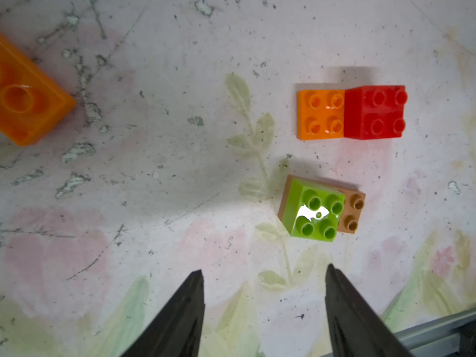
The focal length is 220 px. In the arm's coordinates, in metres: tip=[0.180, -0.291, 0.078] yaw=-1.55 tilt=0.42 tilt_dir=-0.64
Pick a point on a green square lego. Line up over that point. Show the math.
Green square lego: pixel (316, 213)
Going straight down, the gripper lands at: (241, 222)
Gap right in the image ≈ 0.042 m
Gap up in the image ≈ 0.013 m
Image right, in the arm's axes = (cos(yaw), sin(yaw)) = (cos(-1.55), sin(-1.55)) = (0.021, -1.000)
Image up, in the arm's axes = (-sin(yaw), cos(yaw)) = (1.000, 0.021)
Move = gap right * image right + gap up * image up = 0.042 * (0.021, -1.000) + 0.013 * (1.000, 0.021) = (0.014, -0.042) m
Target = tip + move = (0.180, -0.291) + (0.014, -0.042) = (0.194, -0.333) m
Distance to move = sqrt(0.014^2 + (-0.042)^2) = 0.044 m
Lined up to begin with (within 0.02 m)? 0.044 >= 0.02, so no
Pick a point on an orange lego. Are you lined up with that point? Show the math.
Orange lego: pixel (321, 113)
Going straight down, the gripper lands at: (241, 222)
Gap right in the image ≈ 0.055 m
Gap up in the image ≈ 0.072 m
Image right, in the arm's axes = (cos(yaw), sin(yaw)) = (cos(-1.55), sin(-1.55)) = (0.021, -1.000)
Image up, in the arm's axes = (-sin(yaw), cos(yaw)) = (1.000, 0.021)
Move = gap right * image right + gap up * image up = 0.055 * (0.021, -1.000) + 0.072 * (1.000, 0.021) = (0.073, -0.053) m
Target = tip + move = (0.180, -0.291) + (0.073, -0.053) = (0.253, -0.344) m
Distance to move = sqrt(0.073^2 + (-0.053)^2) = 0.090 m
Lined up (within 0.02 m)? 0.090 >= 0.02, so no
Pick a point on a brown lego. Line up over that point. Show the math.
Brown lego: pixel (354, 211)
Going straight down, the gripper lands at: (241, 222)
Gap right in the image ≈ 0.086 m
Gap up in the image ≈ 0.003 m
Image right, in the arm's axes = (cos(yaw), sin(yaw)) = (cos(-1.55), sin(-1.55)) = (0.021, -1.000)
Image up, in the arm's axes = (-sin(yaw), cos(yaw)) = (1.000, 0.021)
Move = gap right * image right + gap up * image up = 0.086 * (0.021, -1.000) + 0.003 * (1.000, 0.021) = (0.005, -0.086) m
Target = tip + move = (0.180, -0.291) + (0.005, -0.086) = (0.185, -0.377) m
Distance to move = sqrt(0.005^2 + (-0.086)^2) = 0.086 m
Lined up to begin with (within 0.02 m)? 0.086 >= 0.02, so no
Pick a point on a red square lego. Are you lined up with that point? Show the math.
Red square lego: pixel (374, 111)
Going straight down, the gripper lands at: (241, 222)
Gap right in the image ≈ 0.082 m
Gap up in the image ≈ 0.072 m
Image right, in the arm's axes = (cos(yaw), sin(yaw)) = (cos(-1.55), sin(-1.55)) = (0.021, -1.000)
Image up, in the arm's axes = (-sin(yaw), cos(yaw)) = (1.000, 0.021)
Move = gap right * image right + gap up * image up = 0.082 * (0.021, -1.000) + 0.072 * (1.000, 0.021) = (0.074, -0.080) m
Target = tip + move = (0.180, -0.291) + (0.074, -0.080) = (0.254, -0.371) m
Distance to move = sqrt(0.074^2 + (-0.080)^2) = 0.109 m
Lined up (within 0.02 m)? 0.109 >= 0.02, so no
